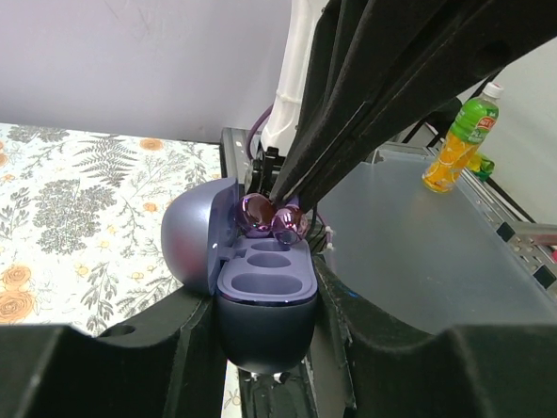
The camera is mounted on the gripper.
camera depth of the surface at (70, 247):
45.0 centimeters
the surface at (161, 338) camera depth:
6.5 centimeters
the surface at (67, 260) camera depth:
43.5 centimeters
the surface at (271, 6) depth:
62.2 centimeters
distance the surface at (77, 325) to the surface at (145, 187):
24.7 centimeters
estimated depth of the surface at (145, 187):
57.0 centimeters
